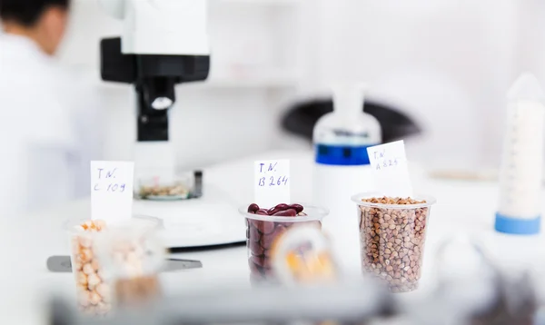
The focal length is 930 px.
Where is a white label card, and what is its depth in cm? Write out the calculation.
Location: (112, 191)
Endpoints: (109, 223), (113, 162)
Size in the image = √((113 - 109)² + (223 - 162)²) = 61 px
True size ≈ 4.2 cm
Depth = focal length · true size / size in the image = 930 · 4.2 / 61 = 64.0 cm
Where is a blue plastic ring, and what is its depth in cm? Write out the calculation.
Location: (517, 225)
Endpoints: (496, 223), (540, 227)
Size in the image = √((540 - 496)² + (227 - 223)²) = 44 px
True size ≈ 3.8 cm
Depth = focal length · true size / size in the image = 930 · 3.8 / 44 = 80.3 cm
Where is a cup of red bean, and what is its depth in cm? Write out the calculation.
Location: (272, 231)
Endpoints: (248, 264), (299, 204)
Size in the image = √((299 - 248)² + (264 - 204)²) = 79 px
True size ≈ 5.1 cm
Depth = focal length · true size / size in the image = 930 · 5.1 / 79 = 60.0 cm
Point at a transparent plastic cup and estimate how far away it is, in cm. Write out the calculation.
Location: (393, 240)
Endpoints: (382, 195), (401, 291)
Size in the image = √((401 - 382)² + (291 - 195)²) = 98 px
True size ≈ 6.7 cm
Depth = focal length · true size / size in the image = 930 · 6.7 / 98 = 63.6 cm
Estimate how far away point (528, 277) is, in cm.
45.3
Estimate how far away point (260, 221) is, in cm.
60.6
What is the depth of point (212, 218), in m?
0.75
